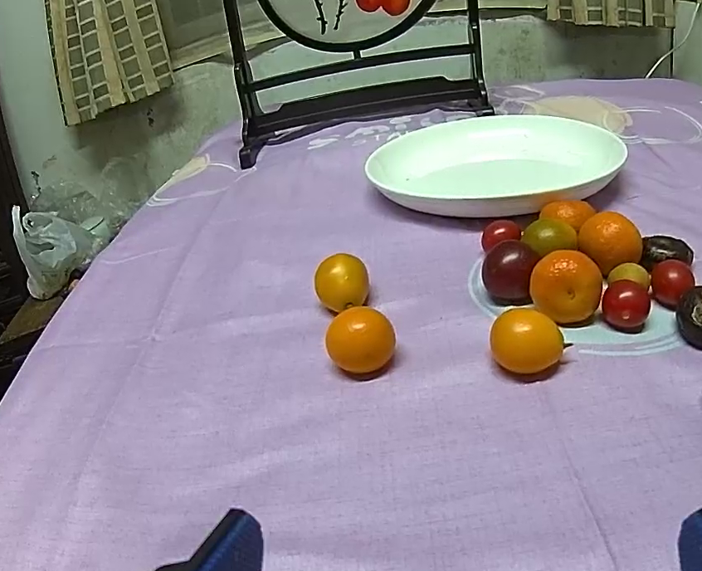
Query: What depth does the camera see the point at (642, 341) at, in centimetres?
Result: Close to 25.7 cm.
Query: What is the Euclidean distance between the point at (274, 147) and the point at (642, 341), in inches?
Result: My estimate is 23.7 in.
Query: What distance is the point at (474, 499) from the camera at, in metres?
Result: It's roughly 0.197 m from the lens.
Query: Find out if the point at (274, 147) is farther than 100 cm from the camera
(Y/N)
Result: N
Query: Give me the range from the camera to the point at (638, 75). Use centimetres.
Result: Estimated at 120.7 cm.
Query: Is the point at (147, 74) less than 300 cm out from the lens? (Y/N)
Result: Y
